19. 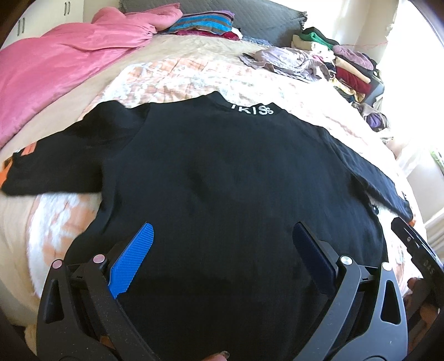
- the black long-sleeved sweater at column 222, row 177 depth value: 0.196 m.
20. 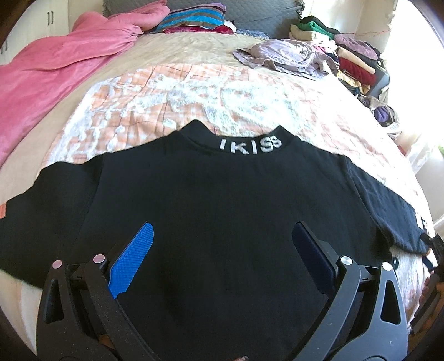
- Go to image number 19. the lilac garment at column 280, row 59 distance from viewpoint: 0.625 m.
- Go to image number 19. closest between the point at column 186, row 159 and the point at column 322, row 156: The point at column 186, row 159.
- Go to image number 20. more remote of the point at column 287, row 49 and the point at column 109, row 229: The point at column 287, row 49.
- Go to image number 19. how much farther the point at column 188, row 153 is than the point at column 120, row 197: 0.064 m.
